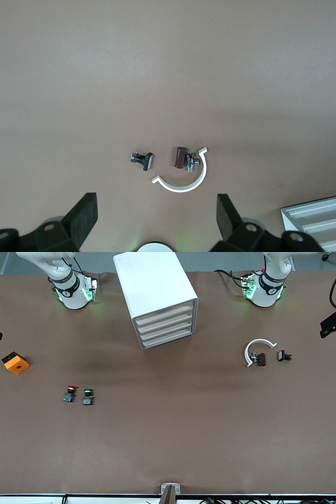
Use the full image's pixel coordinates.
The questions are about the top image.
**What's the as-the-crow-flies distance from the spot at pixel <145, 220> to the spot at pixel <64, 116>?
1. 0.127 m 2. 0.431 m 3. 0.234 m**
2. 0.431 m

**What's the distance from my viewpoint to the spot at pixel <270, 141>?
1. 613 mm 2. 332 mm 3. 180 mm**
1. 613 mm

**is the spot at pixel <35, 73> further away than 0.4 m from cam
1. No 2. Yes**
2. Yes

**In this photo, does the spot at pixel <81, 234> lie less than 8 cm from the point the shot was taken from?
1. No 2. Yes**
1. No

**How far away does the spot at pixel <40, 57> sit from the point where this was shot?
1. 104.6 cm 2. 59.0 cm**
2. 59.0 cm

